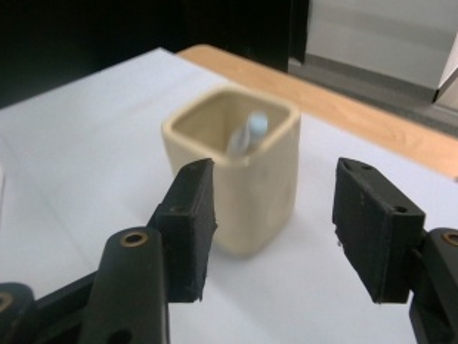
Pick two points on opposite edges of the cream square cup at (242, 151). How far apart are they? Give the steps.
Actual size ≈ 12.5 cm
Endpoints: (207, 93), (285, 223)
Apparent size = √((285 − 207)² + (223 − 93)²) = 152 px
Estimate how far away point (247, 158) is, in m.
0.194
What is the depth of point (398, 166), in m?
0.336
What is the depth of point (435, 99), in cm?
152.1
